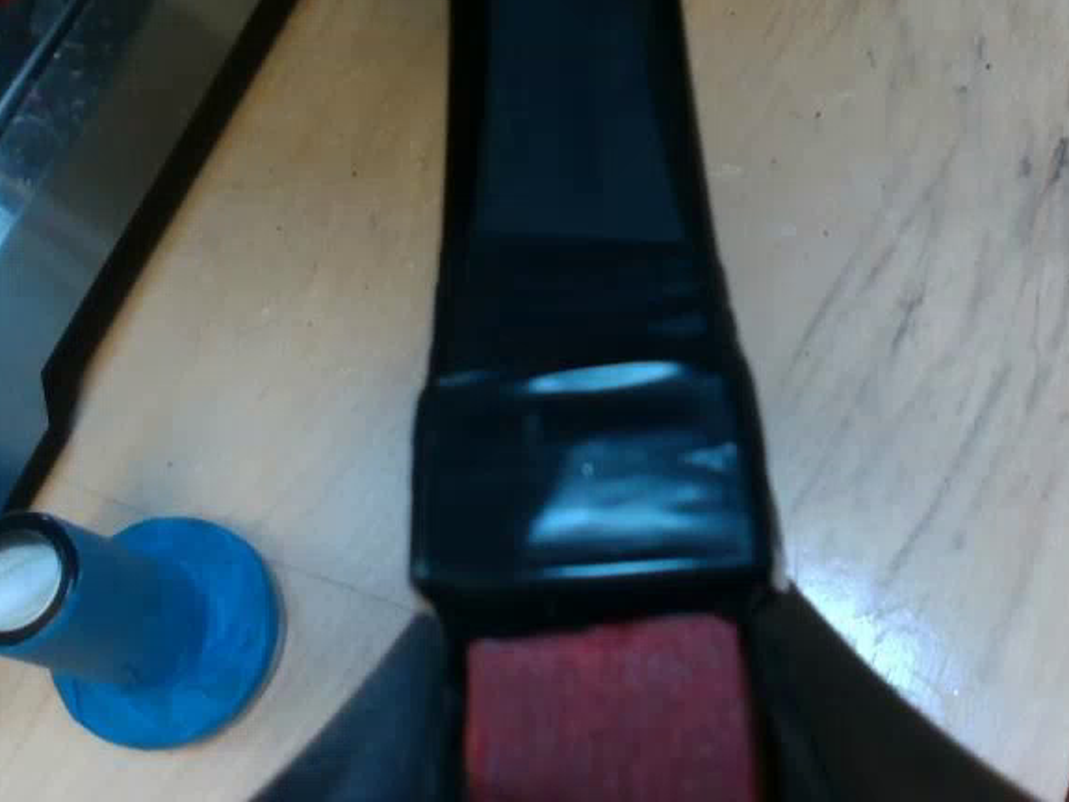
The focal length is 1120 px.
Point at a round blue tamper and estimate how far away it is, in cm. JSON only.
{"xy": [153, 620], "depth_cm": 22.3}
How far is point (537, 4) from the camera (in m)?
0.10
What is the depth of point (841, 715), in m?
0.08
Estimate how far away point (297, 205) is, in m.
0.30
